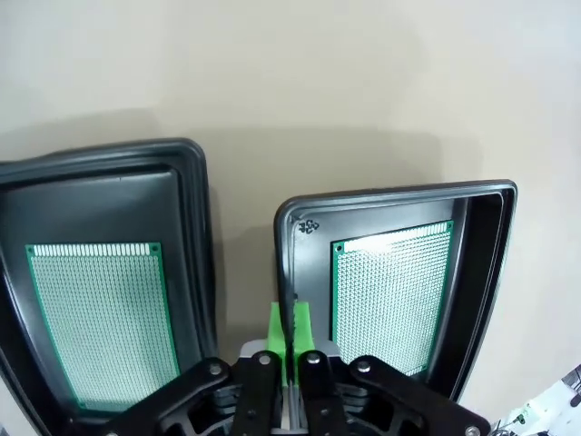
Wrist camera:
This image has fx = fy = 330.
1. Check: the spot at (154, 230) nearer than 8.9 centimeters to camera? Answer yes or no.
no
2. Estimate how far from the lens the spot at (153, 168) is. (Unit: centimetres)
14.1
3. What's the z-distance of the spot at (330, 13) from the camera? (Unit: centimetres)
14.3
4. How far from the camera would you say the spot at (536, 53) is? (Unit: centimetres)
18.2
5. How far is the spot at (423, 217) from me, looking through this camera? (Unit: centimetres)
16.0
